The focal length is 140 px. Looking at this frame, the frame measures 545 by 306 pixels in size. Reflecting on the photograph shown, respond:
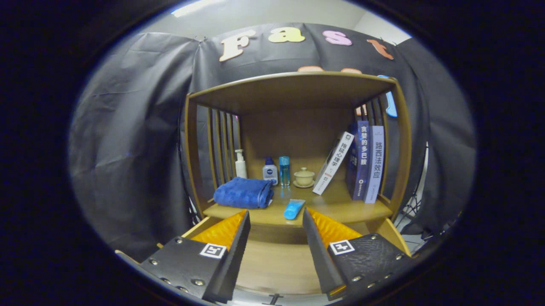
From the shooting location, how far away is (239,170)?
0.55 m

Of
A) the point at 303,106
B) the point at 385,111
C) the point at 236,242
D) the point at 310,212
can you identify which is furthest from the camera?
the point at 303,106

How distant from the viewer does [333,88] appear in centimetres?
30.8

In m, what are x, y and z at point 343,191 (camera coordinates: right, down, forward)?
(0.243, 0.133, 0.445)

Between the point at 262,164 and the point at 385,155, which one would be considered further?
the point at 262,164

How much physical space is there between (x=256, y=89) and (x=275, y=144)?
12.77 inches

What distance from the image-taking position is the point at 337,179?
56.6 centimetres

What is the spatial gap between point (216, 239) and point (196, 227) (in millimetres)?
303

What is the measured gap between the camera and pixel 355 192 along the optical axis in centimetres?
35.7

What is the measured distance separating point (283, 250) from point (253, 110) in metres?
0.58

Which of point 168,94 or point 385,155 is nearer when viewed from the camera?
point 385,155

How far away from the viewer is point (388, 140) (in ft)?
0.97

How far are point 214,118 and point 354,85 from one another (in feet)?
1.53

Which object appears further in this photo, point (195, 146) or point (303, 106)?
point (303, 106)

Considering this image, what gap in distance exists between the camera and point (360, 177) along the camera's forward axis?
1.125 ft

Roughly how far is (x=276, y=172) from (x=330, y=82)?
41.8 cm

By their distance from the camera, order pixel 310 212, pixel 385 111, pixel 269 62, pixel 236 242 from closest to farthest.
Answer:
1. pixel 236 242
2. pixel 310 212
3. pixel 385 111
4. pixel 269 62

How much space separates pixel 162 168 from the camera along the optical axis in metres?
0.56

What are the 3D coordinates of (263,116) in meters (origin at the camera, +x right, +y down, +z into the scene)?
(-0.057, -0.221, 0.603)

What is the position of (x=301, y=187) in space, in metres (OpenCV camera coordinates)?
(0.094, 0.122, 0.505)

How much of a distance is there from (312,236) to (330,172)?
0.35 m

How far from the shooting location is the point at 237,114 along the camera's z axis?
58.6cm

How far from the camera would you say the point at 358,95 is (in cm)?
33.5
